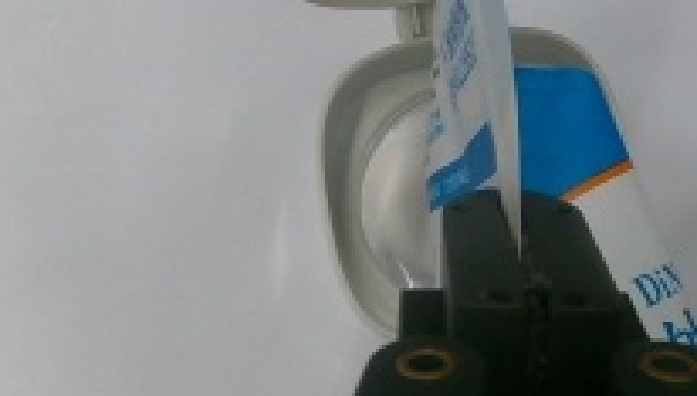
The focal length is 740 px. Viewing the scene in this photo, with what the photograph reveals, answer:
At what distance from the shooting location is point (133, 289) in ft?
0.934

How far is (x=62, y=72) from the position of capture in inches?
11.88

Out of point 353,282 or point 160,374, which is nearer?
point 353,282

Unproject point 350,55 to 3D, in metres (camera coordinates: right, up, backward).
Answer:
(0.002, 0.054, -0.290)

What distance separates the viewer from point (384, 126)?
19.4cm

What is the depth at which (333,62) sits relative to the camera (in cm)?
29.0

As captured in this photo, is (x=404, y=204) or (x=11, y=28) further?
(x=11, y=28)

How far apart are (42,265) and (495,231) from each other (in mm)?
227

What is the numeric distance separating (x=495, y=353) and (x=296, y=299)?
19.7cm

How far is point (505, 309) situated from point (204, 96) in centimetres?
22.7

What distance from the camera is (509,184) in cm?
12.0

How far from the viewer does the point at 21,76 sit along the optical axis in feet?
0.995

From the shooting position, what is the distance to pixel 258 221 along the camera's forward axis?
28.4 centimetres

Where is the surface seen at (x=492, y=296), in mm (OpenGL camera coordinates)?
(18, -12, -88)

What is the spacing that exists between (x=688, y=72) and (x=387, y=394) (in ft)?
0.821

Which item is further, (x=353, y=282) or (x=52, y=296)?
(x=52, y=296)

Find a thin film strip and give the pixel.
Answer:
[468, 38]

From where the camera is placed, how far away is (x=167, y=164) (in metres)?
0.291
